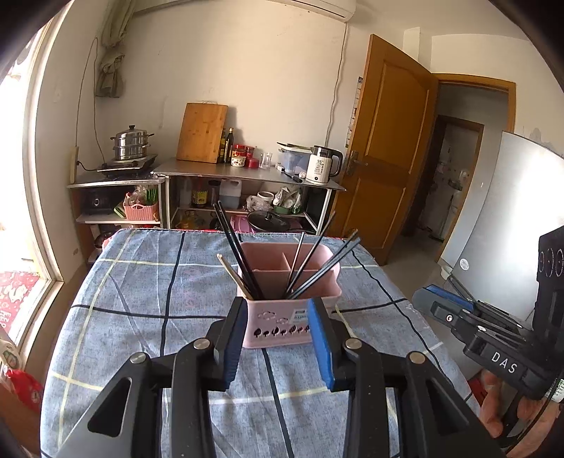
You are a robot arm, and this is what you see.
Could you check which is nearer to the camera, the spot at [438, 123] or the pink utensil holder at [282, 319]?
the pink utensil holder at [282, 319]

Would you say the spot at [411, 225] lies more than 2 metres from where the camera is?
yep

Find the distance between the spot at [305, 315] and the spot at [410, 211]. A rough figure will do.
3.2 metres

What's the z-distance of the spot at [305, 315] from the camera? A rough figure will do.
0.3 metres

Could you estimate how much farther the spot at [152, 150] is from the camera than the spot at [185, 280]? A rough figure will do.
0.9 metres

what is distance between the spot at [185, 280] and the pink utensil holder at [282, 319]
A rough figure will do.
0.2 metres

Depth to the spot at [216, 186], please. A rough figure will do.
1.5 metres

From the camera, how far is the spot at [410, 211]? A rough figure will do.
2.8 metres

